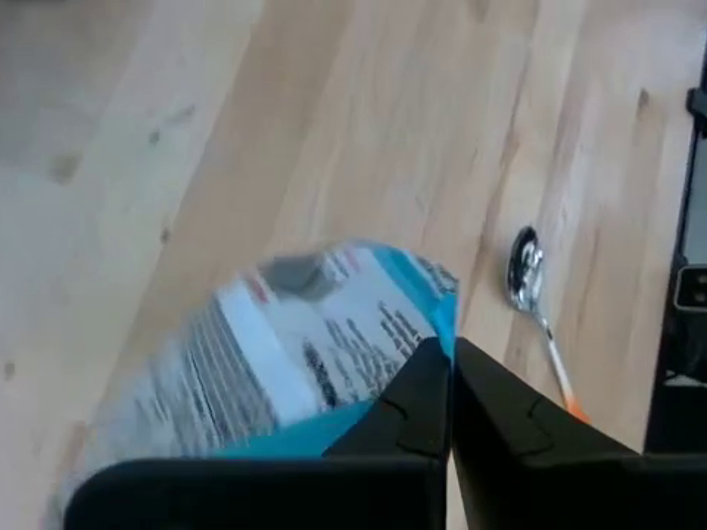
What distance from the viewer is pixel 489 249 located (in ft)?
1.113

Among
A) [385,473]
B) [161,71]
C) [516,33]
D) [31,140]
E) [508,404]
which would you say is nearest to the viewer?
[385,473]

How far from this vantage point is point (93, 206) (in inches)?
9.29

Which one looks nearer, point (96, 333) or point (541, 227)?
point (96, 333)

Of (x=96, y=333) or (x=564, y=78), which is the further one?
(x=564, y=78)

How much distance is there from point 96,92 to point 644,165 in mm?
441

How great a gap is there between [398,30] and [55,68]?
198 mm

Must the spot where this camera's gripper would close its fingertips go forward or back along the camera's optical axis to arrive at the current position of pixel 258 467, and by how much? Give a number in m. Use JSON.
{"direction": "back", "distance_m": 0.072}

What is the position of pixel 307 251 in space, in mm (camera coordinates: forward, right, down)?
(280, -26, -8)

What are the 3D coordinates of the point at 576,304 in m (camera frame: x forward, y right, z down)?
(0.376, 0.184, 0.032)

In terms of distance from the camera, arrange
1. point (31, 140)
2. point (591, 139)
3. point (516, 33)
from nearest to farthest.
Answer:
point (31, 140) < point (516, 33) < point (591, 139)

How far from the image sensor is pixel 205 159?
0.259m

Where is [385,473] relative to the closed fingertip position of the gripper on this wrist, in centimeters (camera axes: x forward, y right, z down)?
(-7.3, -1.8, -0.5)

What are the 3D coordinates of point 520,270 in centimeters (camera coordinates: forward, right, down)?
(32.9, 11.9, 0.4)

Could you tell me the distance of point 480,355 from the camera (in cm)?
9.2

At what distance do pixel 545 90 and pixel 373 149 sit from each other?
0.569 feet

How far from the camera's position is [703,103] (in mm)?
469

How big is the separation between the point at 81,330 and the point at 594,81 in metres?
0.424

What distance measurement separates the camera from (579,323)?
1.237 ft

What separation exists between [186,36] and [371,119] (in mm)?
113

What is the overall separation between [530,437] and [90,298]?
0.226m

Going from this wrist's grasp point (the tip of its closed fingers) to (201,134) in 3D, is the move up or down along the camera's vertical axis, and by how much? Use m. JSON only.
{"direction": "up", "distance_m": 0.089}

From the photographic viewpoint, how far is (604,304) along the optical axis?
0.392m

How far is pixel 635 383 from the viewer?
405 mm

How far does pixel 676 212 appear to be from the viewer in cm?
44.8

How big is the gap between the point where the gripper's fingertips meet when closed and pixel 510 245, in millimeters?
262

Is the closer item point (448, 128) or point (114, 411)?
point (114, 411)
